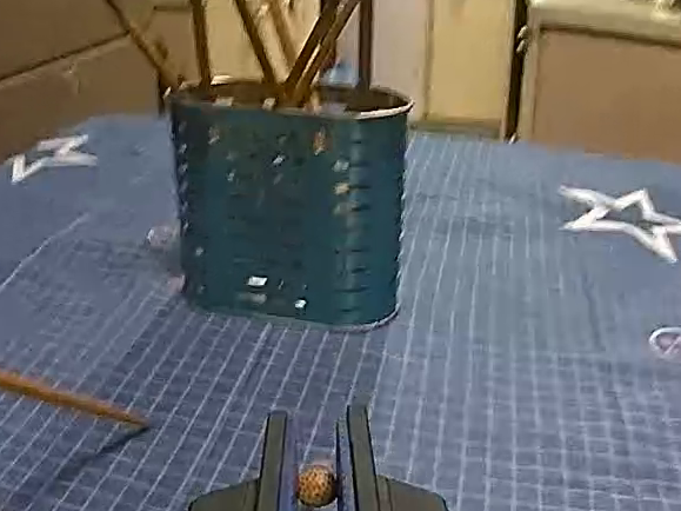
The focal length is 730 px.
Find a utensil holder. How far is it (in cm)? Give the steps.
Pixel: (291, 205)
Edge pixels: (178, 197), (401, 210)
Apparent size = √((401 − 178)² + (210 − 197)²) = 223 px
Real size ≈ 14.1 cm
Depth = focal length × real size / apparent size = 730 × 14.1 / 223 = 46.2 cm
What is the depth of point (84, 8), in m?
1.14
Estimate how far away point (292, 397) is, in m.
0.40
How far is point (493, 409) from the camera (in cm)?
38.6
